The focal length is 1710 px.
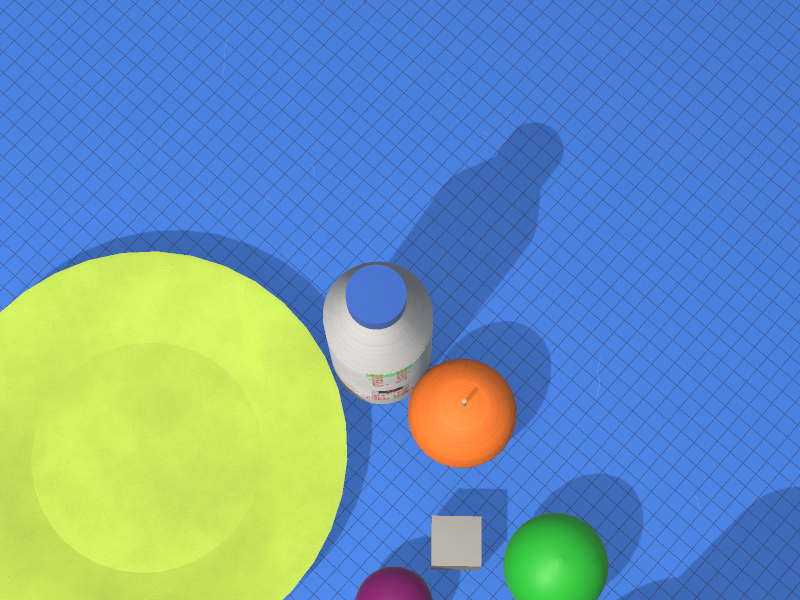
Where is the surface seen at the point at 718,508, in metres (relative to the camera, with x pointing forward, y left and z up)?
(0.961, -0.179, -0.117)

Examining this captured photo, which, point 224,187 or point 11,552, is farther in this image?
point 224,187

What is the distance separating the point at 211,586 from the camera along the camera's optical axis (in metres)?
0.943

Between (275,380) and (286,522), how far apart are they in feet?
0.266

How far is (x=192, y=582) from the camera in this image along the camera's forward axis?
0.946 m

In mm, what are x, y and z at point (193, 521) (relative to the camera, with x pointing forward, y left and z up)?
(957, 116, -124)

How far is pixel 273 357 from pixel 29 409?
0.142 meters

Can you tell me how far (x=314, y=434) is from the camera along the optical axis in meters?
0.955

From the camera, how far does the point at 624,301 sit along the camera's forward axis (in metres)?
0.989

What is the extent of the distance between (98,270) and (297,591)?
8.41 inches

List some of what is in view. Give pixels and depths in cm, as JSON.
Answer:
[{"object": "plate", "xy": [162, 436], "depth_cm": 96.9}, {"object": "bottle", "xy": [379, 331], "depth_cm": 85.2}]

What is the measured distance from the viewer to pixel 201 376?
3.204 ft

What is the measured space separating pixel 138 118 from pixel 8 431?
201 mm

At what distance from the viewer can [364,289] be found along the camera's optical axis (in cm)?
83.7

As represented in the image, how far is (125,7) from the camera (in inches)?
40.70

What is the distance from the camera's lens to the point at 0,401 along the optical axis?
965 millimetres
